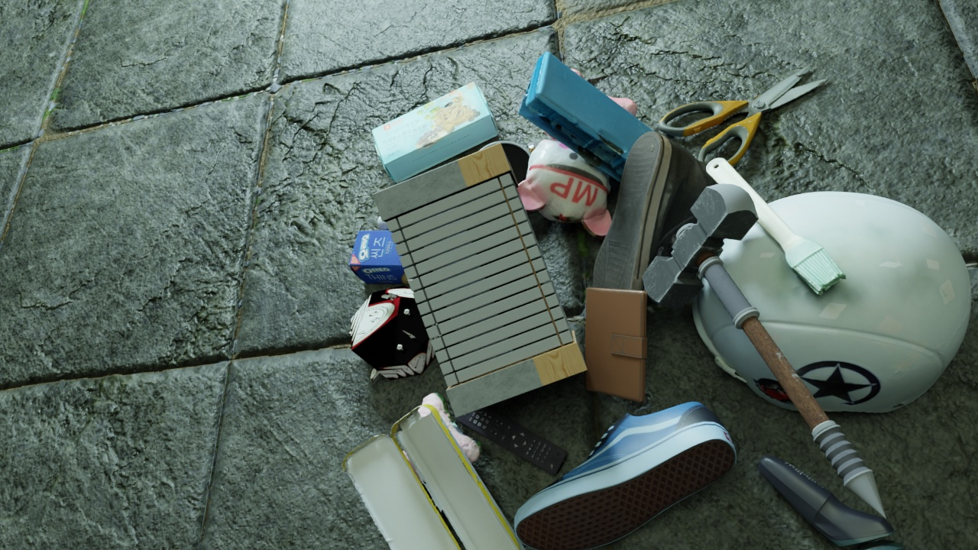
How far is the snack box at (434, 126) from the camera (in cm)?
103.1
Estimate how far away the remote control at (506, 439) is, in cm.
81.2
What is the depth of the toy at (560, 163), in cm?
91.2
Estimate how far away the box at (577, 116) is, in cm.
86.4
